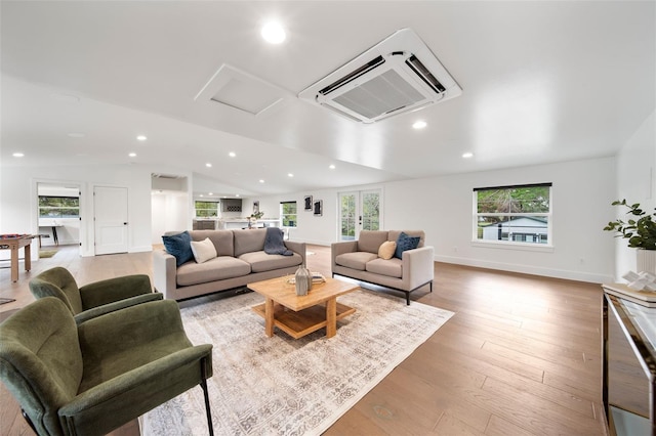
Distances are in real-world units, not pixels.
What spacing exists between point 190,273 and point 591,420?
11.4ft

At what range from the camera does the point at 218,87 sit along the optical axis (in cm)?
187

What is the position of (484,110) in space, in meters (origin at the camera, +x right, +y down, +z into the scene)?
(1.46, -1.01, 2.25)

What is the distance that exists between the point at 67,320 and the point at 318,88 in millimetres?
2029

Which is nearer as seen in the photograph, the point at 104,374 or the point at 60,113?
the point at 104,374

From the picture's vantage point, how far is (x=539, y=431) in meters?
1.32

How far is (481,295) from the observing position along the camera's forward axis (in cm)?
343

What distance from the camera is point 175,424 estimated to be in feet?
4.40

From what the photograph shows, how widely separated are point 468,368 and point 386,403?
0.78 meters

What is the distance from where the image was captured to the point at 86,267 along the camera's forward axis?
512 centimetres

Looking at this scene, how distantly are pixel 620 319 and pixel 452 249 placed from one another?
4.65m

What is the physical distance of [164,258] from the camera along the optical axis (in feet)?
8.97

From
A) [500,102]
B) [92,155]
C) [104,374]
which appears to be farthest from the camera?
[92,155]

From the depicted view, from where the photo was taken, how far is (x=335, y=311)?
7.61ft

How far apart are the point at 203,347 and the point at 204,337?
131cm

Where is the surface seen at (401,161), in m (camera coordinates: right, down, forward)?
(1.34, -1.04, 4.40)

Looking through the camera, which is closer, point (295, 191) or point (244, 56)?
point (244, 56)

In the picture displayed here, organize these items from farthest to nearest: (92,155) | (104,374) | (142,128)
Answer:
1. (92,155)
2. (142,128)
3. (104,374)

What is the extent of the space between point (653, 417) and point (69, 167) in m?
9.50

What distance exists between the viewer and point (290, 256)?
12.7 feet

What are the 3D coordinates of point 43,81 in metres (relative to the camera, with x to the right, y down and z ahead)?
(-2.13, -1.02, 1.80)

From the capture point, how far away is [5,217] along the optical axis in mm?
5570
